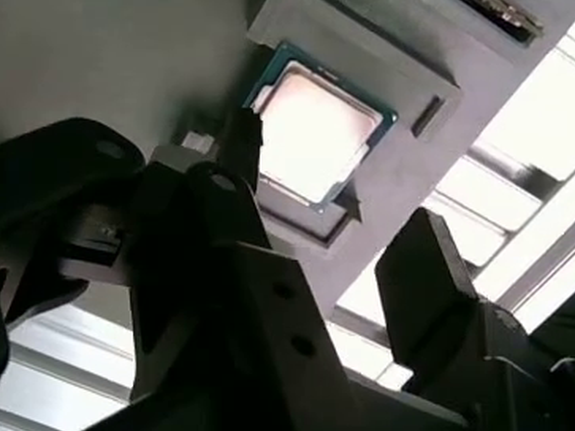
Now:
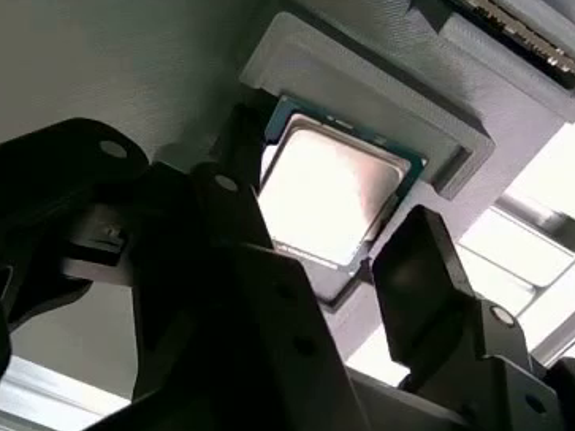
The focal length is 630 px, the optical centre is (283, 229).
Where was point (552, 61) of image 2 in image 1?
[505, 16]
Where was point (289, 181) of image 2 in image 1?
[283, 121]
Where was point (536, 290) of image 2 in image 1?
[507, 235]
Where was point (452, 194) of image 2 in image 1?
[428, 138]
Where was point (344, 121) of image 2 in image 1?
[332, 72]
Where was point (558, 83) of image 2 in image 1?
[513, 37]
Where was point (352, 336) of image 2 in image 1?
[344, 274]
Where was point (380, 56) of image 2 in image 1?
[366, 18]
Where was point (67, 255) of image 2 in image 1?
on the gripper
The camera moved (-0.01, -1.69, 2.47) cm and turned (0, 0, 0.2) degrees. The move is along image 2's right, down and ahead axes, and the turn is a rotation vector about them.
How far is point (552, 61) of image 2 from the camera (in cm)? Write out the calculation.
Same point in image 1: (505, 16)
Lens distortion: small
With the camera's turn undone = (505, 16) rotated by (0, 0, -0.2) degrees = (504, 15)
Parallax in x = 504 - 552 = -48 px
Pixels from centre = 504 - 283 = 221 px
Depth = (focal length * move right - pixels from centre * move ahead) / parallax = (630 * (-0.01) - 221 * 2.47) / (-48) = (-6.3 - 545.87) / (-48) = -552.17 / (-48) = 11.5 cm
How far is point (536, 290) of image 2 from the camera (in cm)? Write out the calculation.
Same point in image 1: (507, 235)
Lens distortion: small
With the camera's turn undone = (507, 235) rotated by (0, 0, -0.2) degrees = (507, 234)
Parallax in y = 234 - 290 = -56 px
Pixels from centre = 234 - 229 = 5 px
Depth = (focal length * move down - pixels from centre * move ahead) / parallax = (630 * (-1.69) - 5 * 2.47) / (-56) = (-1064.7 - 12.35) / (-56) = -1077.05 / (-56) = 19.2 cm
